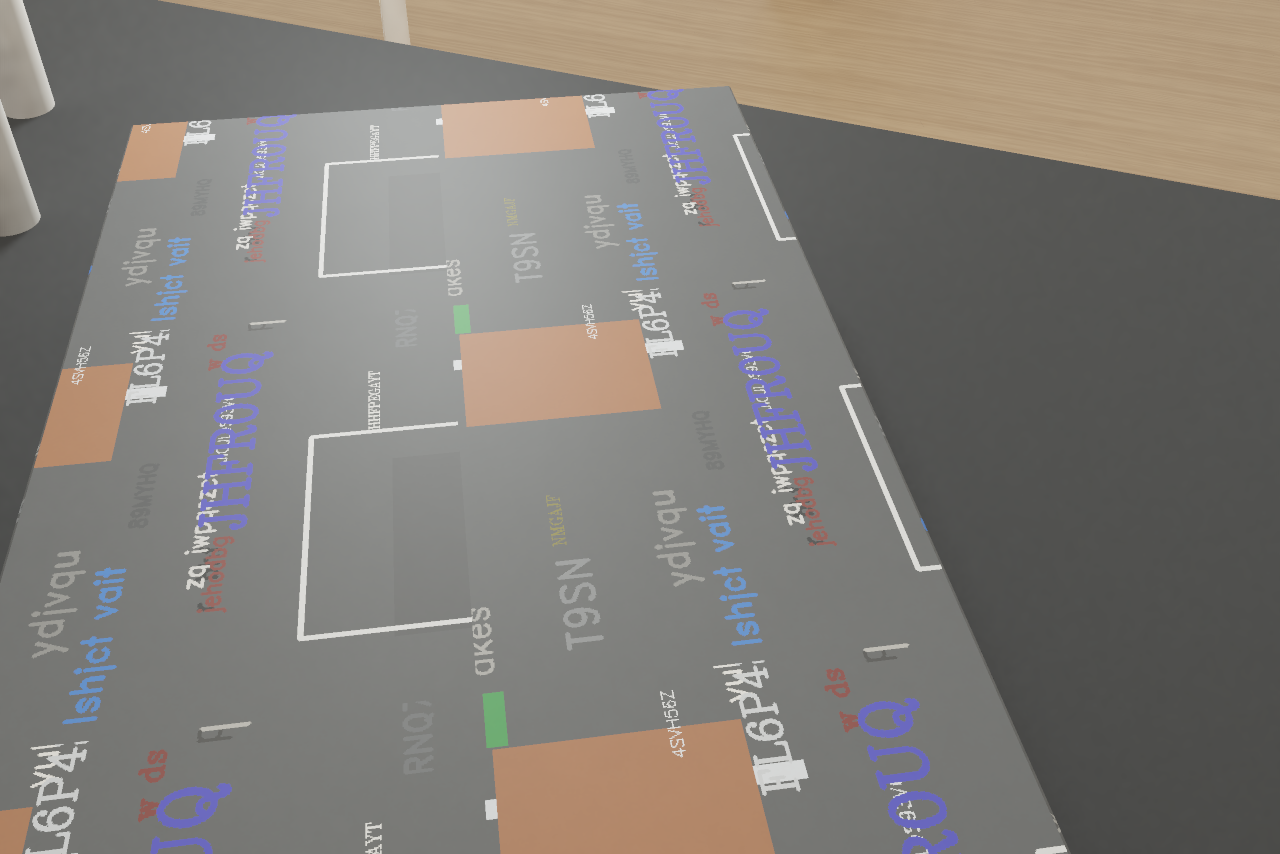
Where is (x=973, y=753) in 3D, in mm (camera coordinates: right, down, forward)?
(58, 57, 227)

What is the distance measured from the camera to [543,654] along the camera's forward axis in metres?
0.24

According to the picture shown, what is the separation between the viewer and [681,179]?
1.224 feet

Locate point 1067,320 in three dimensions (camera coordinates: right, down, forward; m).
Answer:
(0.136, -0.034, 0.414)

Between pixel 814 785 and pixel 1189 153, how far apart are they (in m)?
1.74

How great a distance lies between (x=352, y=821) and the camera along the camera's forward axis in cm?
21.6

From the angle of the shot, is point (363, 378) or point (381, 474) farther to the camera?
point (363, 378)

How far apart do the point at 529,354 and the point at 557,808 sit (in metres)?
0.12

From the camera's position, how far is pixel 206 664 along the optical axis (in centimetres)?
24.1

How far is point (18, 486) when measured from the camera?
35.5 centimetres

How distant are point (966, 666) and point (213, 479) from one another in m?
0.16

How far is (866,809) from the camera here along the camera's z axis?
0.22m

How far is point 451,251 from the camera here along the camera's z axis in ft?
1.13

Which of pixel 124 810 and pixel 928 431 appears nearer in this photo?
pixel 124 810

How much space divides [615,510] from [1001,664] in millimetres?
107

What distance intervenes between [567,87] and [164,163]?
0.655ft

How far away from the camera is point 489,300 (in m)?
0.33

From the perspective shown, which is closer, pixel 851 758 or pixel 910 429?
pixel 851 758

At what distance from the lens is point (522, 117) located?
0.40m

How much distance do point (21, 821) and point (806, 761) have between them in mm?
132

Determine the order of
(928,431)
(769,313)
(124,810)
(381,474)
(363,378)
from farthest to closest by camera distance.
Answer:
1. (928,431)
2. (769,313)
3. (363,378)
4. (381,474)
5. (124,810)

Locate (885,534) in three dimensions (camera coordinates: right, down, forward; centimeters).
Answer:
(5.0, 2.2, 26.7)

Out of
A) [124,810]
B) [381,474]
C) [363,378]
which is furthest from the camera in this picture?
[363,378]
